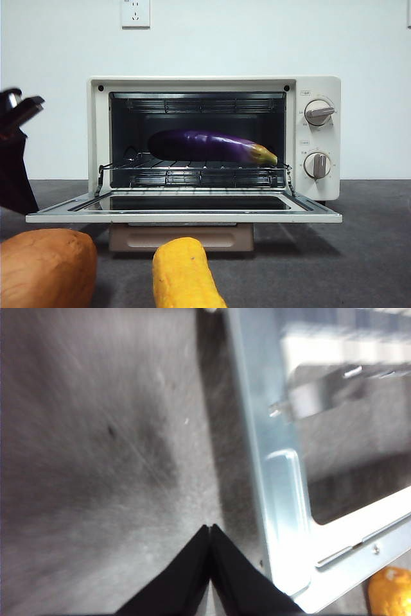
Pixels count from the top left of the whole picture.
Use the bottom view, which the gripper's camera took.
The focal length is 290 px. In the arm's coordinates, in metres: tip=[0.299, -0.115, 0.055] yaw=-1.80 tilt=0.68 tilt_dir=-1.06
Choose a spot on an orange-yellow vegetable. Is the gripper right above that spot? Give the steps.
Orange-yellow vegetable: pixel (390, 590)
Where the gripper would land: (177, 523)
Error right in the picture ≈ 0.178 m
Error up in the picture ≈ -0.064 m
Picture right, in the arm's axes = (cos(yaw), sin(yaw)) = (cos(-1.80), sin(-1.80)) = (-0.227, -0.974)
Picture up, in the arm's axes = (-sin(yaw), cos(yaw)) = (0.974, -0.227)
Move = error right × picture right + error up × picture up = 0.178 × (-0.227, -0.974) + (-0.064) × (0.974, -0.227) = (-0.103, -0.159) m
Goal = tip + move = (0.299, -0.115) + (-0.103, -0.159) = (0.196, -0.274) m
Distance to move = √((-0.103)² + (-0.159)²) = 0.189 m
Lined up (within 0.02 m)? 0.189 ≥ 0.02, so no
